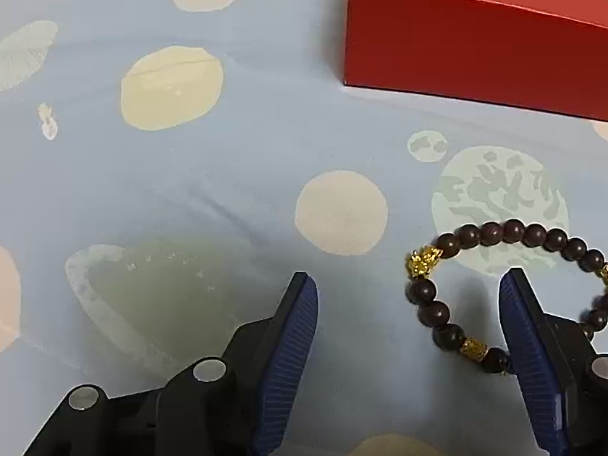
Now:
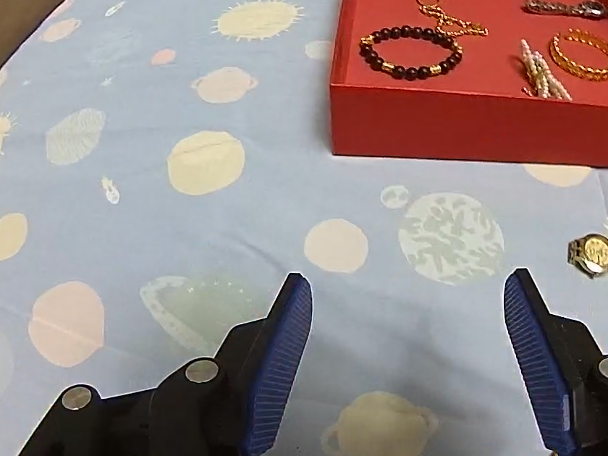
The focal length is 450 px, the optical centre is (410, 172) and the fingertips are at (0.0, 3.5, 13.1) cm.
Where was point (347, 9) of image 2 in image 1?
out of view
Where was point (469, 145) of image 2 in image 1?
[525, 86]
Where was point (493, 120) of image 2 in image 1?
[559, 54]
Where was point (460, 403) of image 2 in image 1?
[503, 450]
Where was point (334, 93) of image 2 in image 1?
out of view
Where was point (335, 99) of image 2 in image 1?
[355, 5]
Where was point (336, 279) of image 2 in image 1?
[341, 265]
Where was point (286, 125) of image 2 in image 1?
[283, 43]
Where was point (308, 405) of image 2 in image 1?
[297, 451]
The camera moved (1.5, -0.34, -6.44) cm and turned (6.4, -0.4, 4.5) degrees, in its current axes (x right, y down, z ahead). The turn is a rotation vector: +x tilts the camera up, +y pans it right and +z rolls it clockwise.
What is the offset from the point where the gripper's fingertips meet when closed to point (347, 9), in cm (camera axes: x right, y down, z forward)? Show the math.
In image 1: out of view, so can't triangulate
Depth ~ 27.2 cm
Right of the camera ~ -4.0 cm
Down from the camera ~ -10.4 cm
Offset = (right, down, depth) - fingertips = (-4.0, -10.4, 27.2) - (0.0, 3.5, 13.1) = (-4.0, -13.9, 14.1) cm
Between the fingers? no
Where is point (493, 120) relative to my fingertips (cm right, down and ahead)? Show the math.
In image 1: (559, 54)
Lens distortion: too large to triangulate
Depth ~ 22.4 cm
Right of the camera = (x - centre x) * depth / focal length = (493 - 410) * 22.4 / 450 = 4.1 cm
Down from the camera = (y - centre y) * depth / focal length = (120 - 172) * 22.4 / 450 = -2.6 cm
Offset = (right, down, depth) - fingertips = (4.1, -2.6, 22.4) - (0.0, 3.5, 13.1) = (4.1, -6.1, 9.3) cm
Between the fingers? no
